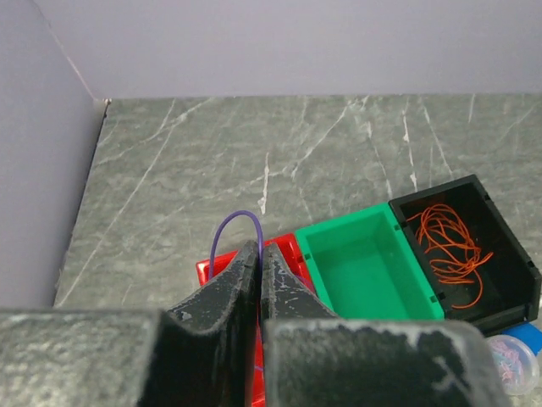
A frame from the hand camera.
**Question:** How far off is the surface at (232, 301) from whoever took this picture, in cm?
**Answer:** 8.6 cm.

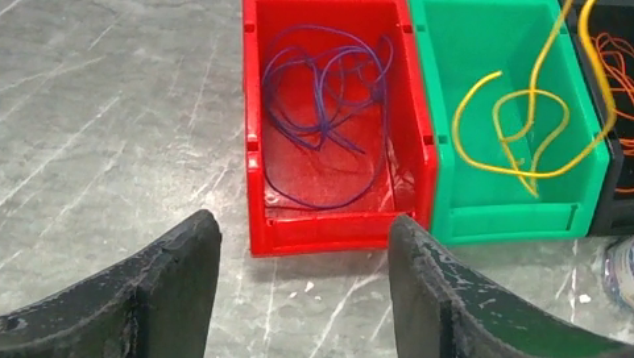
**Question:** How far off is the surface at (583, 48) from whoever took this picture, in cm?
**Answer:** 41.4 cm.

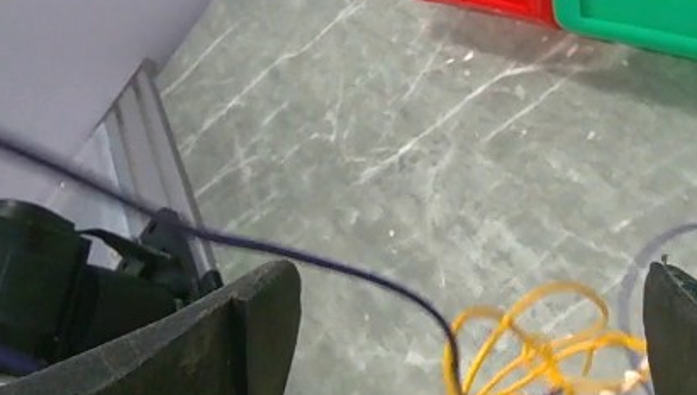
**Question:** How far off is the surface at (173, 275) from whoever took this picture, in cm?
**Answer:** 51.3 cm.

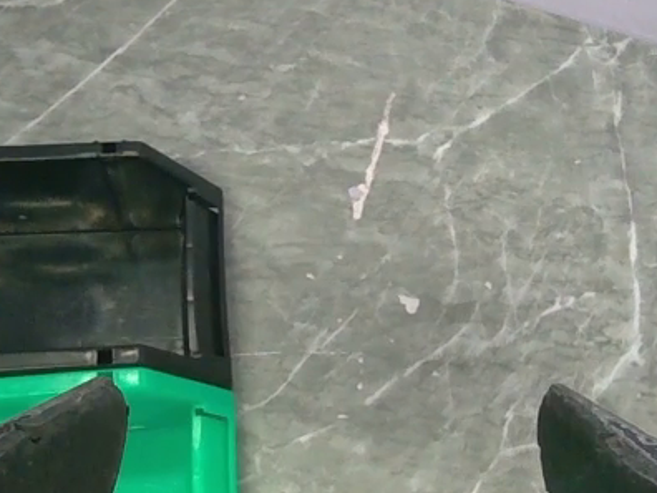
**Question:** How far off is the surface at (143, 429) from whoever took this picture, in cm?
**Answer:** 38.0 cm.

